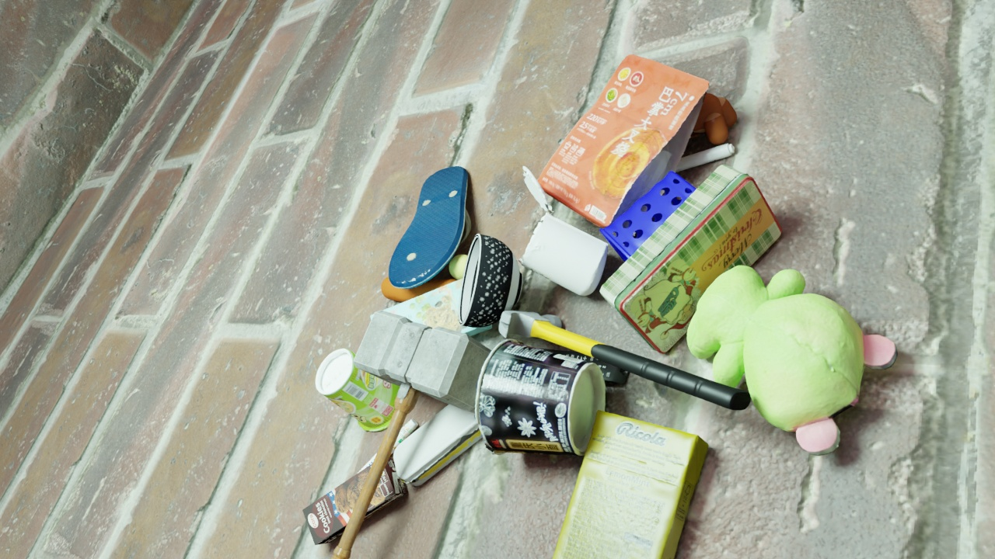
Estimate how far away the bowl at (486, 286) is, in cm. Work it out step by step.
Edge pixels: (491, 236), (478, 327)
Physical size ≈ 11.9 cm
Apparent size = √((491 − 478)² + (327 − 236)²) = 92 px
Focal length ≈ 710 px
Depth = focal length × physical size / apparent size = 710 × 11.9 / 92 = 91.8 cm
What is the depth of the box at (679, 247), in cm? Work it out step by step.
Edge pixels: (759, 189), (628, 323)
Physical size ≈ 21.1 cm
Apparent size = √((759 − 628)² + (323 − 189)²) = 187 px
Depth = focal length × physical size / apparent size = 710 × 21.1 / 187 = 80.1 cm
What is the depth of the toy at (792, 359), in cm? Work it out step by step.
Edge pixels: (704, 291), (857, 403)
Physical size ≈ 19.0 cm
Apparent size = √((857 − 704)² + (403 − 291)²) = 190 px
Depth = focal length × physical size / apparent size = 710 × 19.0 / 190 = 71.0 cm
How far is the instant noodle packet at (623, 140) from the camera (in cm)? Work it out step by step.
Edge pixels: (680, 70), (575, 211)
Physical size ≈ 23.3 cm
Apparent size = √((680 − 575)² + (211 − 70)²) = 176 px
Depth = focal length × physical size / apparent size = 710 × 23.3 / 176 = 94.0 cm
